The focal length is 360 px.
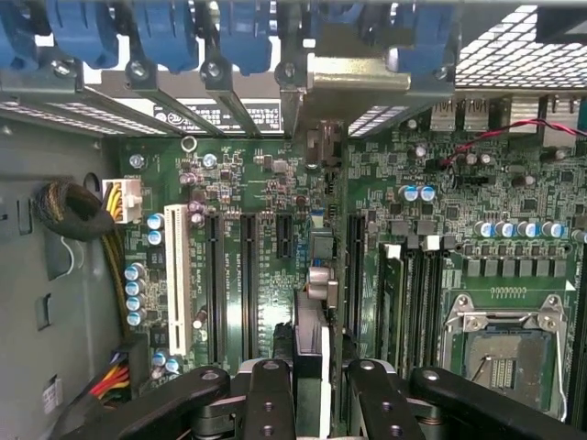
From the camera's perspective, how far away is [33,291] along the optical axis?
149 mm

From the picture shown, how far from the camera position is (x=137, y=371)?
20.2 cm

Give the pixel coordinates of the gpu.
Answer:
[314,275]

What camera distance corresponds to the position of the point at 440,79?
0.316ft

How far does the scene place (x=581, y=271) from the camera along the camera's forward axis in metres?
0.216

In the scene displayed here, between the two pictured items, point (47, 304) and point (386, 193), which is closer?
point (47, 304)

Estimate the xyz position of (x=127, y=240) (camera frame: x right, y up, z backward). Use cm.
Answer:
(-9.6, -1.0, -21.0)

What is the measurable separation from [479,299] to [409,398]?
145mm

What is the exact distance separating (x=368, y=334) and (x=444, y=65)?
16.3 cm

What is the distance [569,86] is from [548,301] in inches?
4.94

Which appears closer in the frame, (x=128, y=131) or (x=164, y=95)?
(x=164, y=95)

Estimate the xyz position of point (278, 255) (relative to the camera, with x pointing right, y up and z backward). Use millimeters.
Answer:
(-8, -17, -204)

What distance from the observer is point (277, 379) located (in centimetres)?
9.7

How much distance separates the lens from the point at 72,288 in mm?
175

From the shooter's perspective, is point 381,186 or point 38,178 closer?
point 38,178

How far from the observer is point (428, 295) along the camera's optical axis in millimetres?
214

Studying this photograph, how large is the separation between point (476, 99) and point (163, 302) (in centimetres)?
20.7

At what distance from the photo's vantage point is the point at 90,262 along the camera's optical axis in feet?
0.626
